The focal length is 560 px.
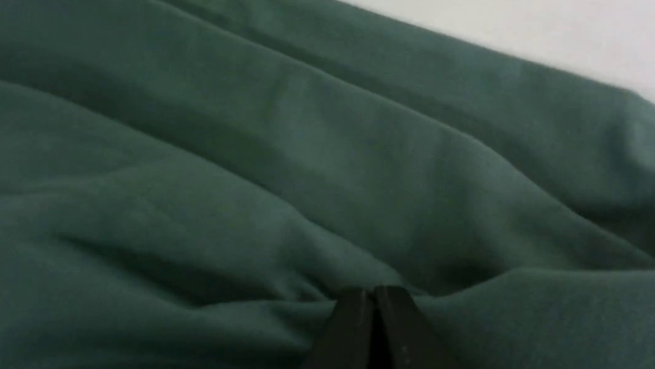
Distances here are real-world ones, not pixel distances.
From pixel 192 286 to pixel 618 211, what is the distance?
0.362 feet

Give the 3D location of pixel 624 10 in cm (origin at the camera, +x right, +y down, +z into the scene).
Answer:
(8.6, -5.0, 15.8)

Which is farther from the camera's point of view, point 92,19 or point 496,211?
point 92,19

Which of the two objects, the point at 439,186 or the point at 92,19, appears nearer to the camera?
the point at 439,186

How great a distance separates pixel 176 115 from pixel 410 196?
2.91 inches

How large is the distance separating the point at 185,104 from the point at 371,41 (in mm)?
60

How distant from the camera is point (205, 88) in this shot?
6.74 inches

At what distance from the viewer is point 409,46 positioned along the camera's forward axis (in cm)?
17.2

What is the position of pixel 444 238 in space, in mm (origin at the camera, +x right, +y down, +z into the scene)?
(30, 14, 141)

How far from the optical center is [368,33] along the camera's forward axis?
0.18m

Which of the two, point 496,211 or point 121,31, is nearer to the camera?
point 496,211

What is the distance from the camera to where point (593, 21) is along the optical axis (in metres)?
0.16

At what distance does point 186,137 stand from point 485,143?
86 mm

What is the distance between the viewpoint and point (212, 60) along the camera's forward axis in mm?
175

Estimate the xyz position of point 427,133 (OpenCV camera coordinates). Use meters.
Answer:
(0.027, -0.014, 0.153)

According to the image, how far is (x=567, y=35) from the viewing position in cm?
16.1

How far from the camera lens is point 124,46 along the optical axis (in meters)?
0.18

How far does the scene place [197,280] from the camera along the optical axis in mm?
143

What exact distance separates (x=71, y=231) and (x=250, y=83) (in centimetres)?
6.4

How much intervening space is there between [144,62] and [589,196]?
0.14 meters

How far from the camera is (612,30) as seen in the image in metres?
0.16
